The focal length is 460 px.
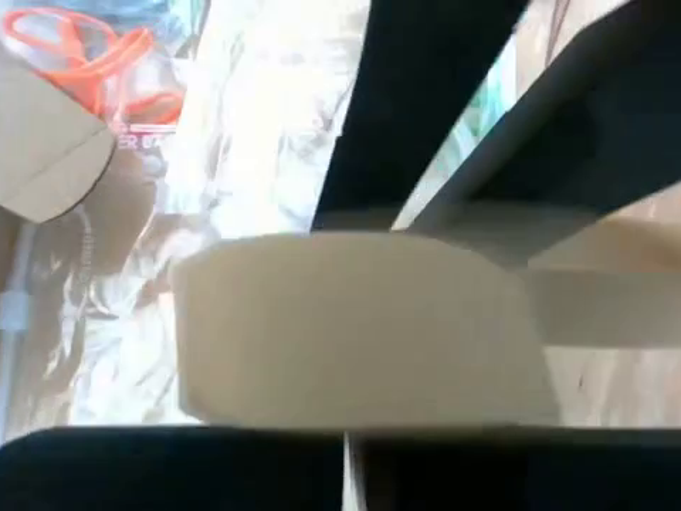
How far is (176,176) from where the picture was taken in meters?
0.212

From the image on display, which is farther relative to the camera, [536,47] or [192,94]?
[536,47]

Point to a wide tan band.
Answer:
(358, 334)

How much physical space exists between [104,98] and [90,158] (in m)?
0.052

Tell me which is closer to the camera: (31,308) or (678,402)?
(31,308)

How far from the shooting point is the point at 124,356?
0.178m

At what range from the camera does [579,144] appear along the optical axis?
0.061 m

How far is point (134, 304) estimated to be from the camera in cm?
18.6

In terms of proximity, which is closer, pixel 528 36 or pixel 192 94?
pixel 192 94

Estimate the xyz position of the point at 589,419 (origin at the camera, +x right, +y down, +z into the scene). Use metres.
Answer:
(0.103, 0.068, 0.197)

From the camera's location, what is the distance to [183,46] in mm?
240

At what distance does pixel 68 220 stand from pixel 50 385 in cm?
7.2

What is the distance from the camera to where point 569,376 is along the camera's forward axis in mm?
203

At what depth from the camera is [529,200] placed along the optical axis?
0.068 meters

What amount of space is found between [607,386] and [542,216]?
0.171m

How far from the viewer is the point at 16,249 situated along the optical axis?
0.615ft

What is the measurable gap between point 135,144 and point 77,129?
0.092 feet

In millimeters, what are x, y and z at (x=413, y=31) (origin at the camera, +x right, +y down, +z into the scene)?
(9, -28, 59)
